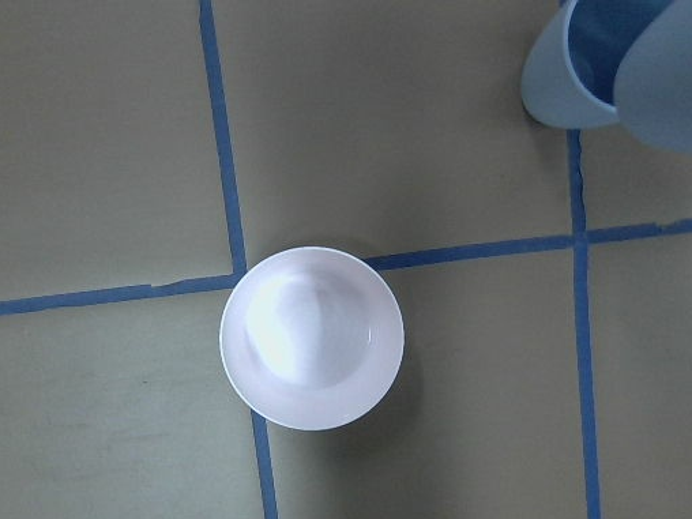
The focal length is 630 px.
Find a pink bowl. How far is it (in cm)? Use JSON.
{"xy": [312, 337], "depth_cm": 45.0}
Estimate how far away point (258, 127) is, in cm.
43.2
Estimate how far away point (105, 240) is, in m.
0.443
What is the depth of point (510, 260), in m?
0.446
